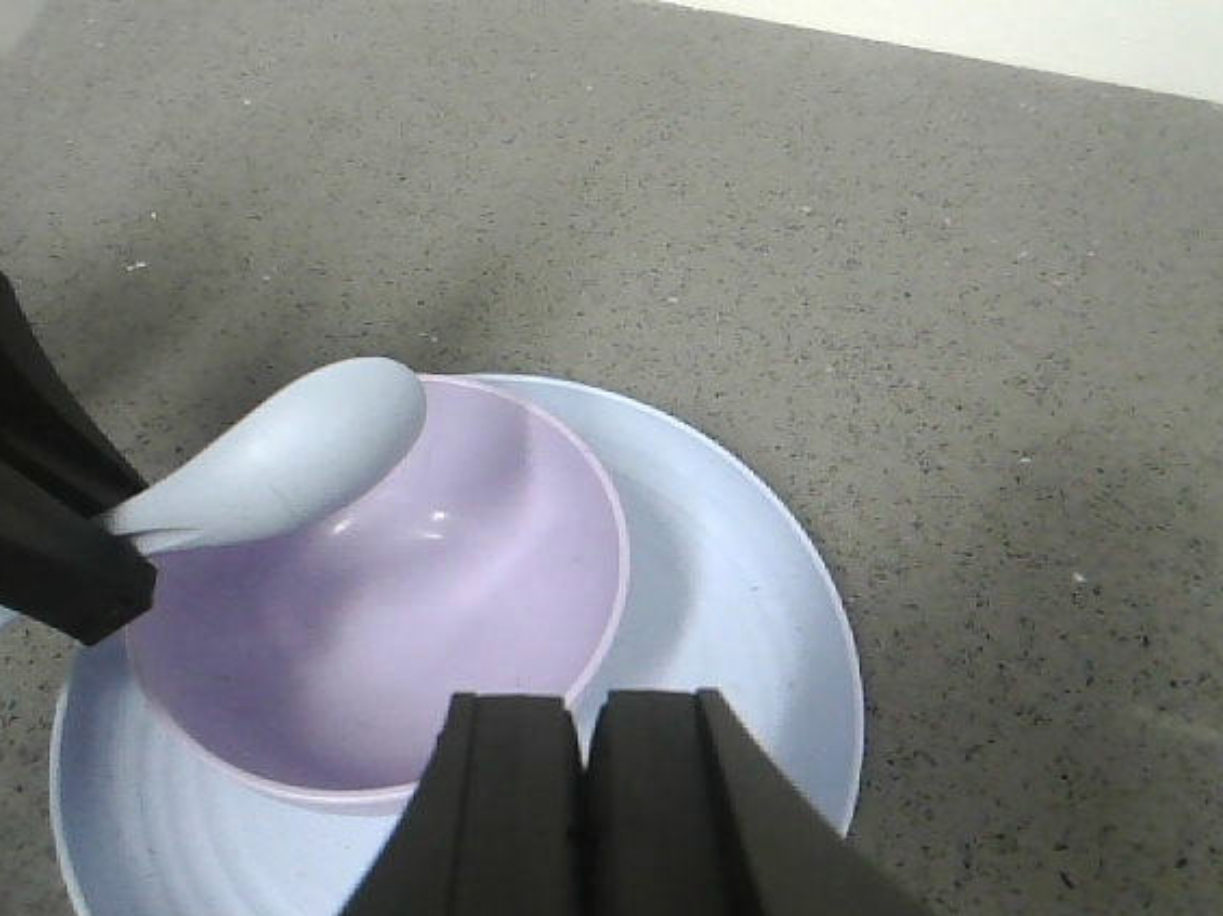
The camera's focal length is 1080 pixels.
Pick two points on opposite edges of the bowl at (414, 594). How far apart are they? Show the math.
Actual size ≈ 12.7 cm
Edges: (195, 743), (602, 468)
Size in pixels = √((602 - 195)² + (743 - 468)²) = 491 px
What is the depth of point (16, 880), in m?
0.301
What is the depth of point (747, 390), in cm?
40.5
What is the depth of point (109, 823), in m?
0.288
